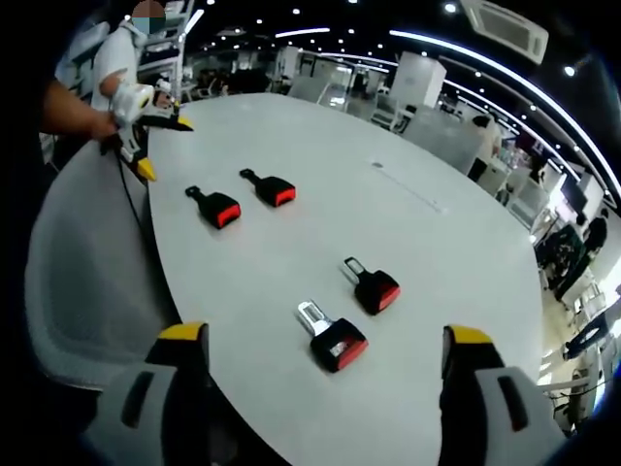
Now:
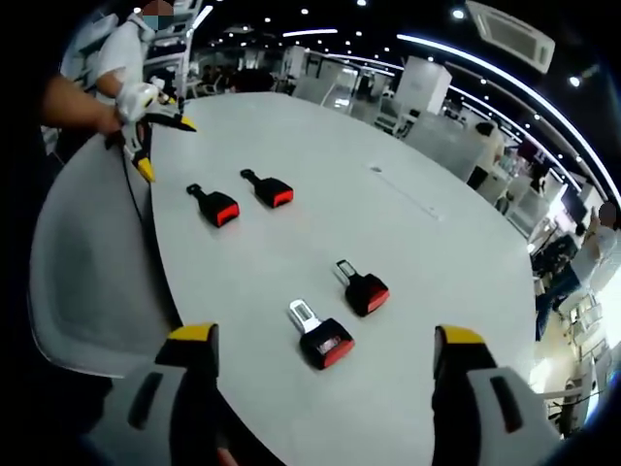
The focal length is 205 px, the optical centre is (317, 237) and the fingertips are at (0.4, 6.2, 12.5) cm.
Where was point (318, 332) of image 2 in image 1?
[329, 334]
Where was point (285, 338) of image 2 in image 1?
[295, 341]
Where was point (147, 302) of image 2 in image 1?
[148, 307]
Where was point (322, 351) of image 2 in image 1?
[335, 354]
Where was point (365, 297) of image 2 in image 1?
[376, 295]
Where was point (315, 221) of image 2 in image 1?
[319, 219]
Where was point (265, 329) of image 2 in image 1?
[273, 333]
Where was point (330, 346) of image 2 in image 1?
[343, 347]
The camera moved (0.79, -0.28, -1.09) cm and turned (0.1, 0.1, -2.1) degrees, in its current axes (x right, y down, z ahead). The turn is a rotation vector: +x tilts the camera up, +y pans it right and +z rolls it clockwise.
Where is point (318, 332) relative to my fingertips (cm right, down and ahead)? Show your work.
Match in image 1: (329, 334)
Lens distortion: small
With the camera's turn undone = (329, 334) rotated by (-0.1, -0.1, 2.1) degrees = (325, 335)
Parallax in x = 325 - 318 = 7 px, too small to triangulate
Depth ~ 20.8 cm
Right of the camera ~ 0.1 cm
Down from the camera ~ 10.4 cm
From the fingertips = (right, down, depth) - fingertips = (0.1, 10.4, 20.8) - (0.4, 6.2, 12.5) = (-0.3, 4.2, 8.3) cm
Between the fingers? no
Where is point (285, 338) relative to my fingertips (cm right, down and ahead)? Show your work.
Match in image 1: (295, 341)
Lens distortion: small
With the camera's turn undone = (295, 341) rotated by (-0.1, -0.1, 2.1) degrees = (291, 341)
Parallax in x = 291 - 285 = 6 px, too small to triangulate
Depth ~ 22.0 cm
Right of the camera ~ -3.7 cm
Down from the camera ~ 11.9 cm
From the fingertips = (right, down, depth) - fingertips = (-3.7, 11.9, 22.0) - (0.4, 6.2, 12.5) = (-4.1, 5.7, 9.5) cm
Between the fingers? no
